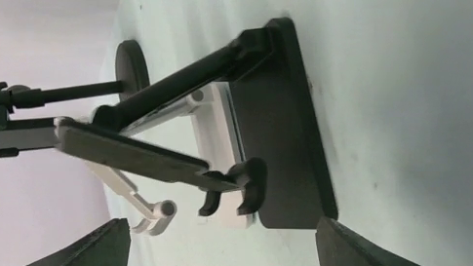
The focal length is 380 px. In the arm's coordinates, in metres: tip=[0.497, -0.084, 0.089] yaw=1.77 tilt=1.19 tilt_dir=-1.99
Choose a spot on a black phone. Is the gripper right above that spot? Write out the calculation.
Black phone: at (24, 134)
Spot straight below the gripper: (353, 197)
Offset right in the image ≈ -0.352 m
Offset up in the image ≈ -0.018 m (measured parallel to the ground, though from here the point appears above the landing spot)
Image right, in the arm's axes = (cos(yaw), sin(yaw)) = (cos(1.77), sin(1.77)) = (-0.198, 0.980)
Image up, in the arm's axes = (-sin(yaw), cos(yaw)) = (-0.980, -0.198)
Move = offset right × image right + offset up × image up = -0.352 × (-0.198, 0.980) + (-0.018) × (-0.980, -0.198) = (0.087, -0.341) m
Goal = tip + move = (0.497, -0.084) + (0.087, -0.341) = (0.584, -0.425) m
Length of the move = √(0.087² + (-0.341)²) = 0.352 m
Lined up (within 0.02 m)? 0.352 ≥ 0.02, so no
